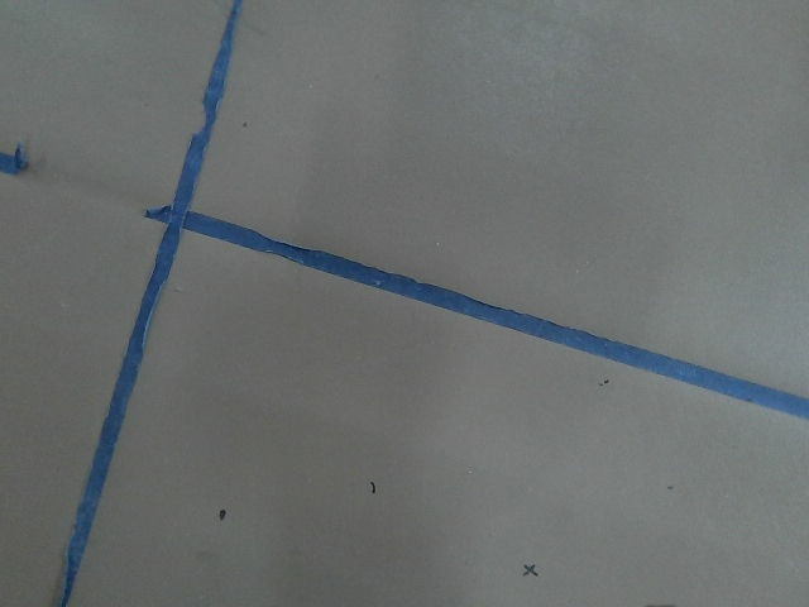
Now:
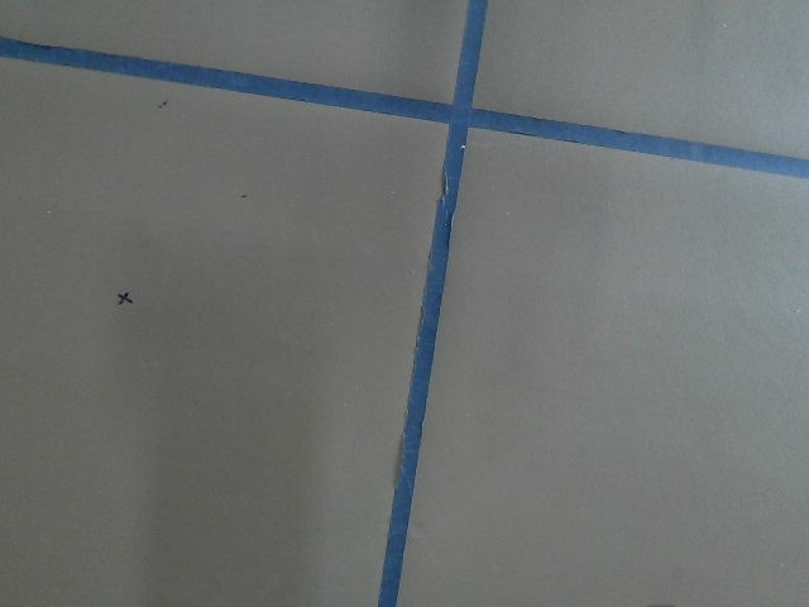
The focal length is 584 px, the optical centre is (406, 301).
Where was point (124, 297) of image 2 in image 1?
[530, 569]
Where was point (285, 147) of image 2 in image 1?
[722, 445]
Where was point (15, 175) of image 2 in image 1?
[442, 428]
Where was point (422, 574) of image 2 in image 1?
out of view
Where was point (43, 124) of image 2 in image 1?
[479, 383]
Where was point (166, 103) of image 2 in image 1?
[607, 381]
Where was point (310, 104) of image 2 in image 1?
[755, 406]
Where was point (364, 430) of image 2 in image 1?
out of view
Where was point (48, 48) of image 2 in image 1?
[497, 308]
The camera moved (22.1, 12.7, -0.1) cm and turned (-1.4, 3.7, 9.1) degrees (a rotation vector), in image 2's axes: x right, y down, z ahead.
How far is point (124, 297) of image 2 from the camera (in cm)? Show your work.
Same point in image 1: (530, 569)
Lens distortion: small
Without the rotation = (530, 569) rotated by (1.4, -3.7, -9.1) degrees = (529, 529)
Disparity in x = 529 − 124 = 405 px
Pixels from centre = 529 − 406 = 123 px
Depth = (focal length × move right − pixels from centre × move ahead) / disparity = (584 × 22.1 − 123 × (-0.1)) / 405 = (12906.4 − (-12.3)) / 405 = 12918.7 / 405 = 31.9 cm
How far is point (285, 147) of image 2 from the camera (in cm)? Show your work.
Same point in image 1: (722, 445)
Lens distortion: small
Without the rotation = (722, 445) rotated by (1.4, -3.7, -9.1) degrees = (690, 379)
Disparity in x = 690 − 285 = 405 px
Pixels from centre = 690 − 406 = 284 px
Depth = (focal length × move right − pixels from centre × move ahead) / disparity = (584 × 22.1 − 284 × (-0.1)) / 405 = (12906.4 − (-28.4)) / 405 = 12934.8 / 405 = 31.9 cm
